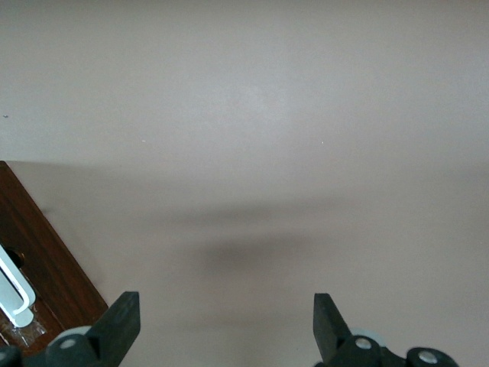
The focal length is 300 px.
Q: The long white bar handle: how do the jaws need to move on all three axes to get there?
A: left by 31.1 cm; down by 14.2 cm; forward by 23.6 cm
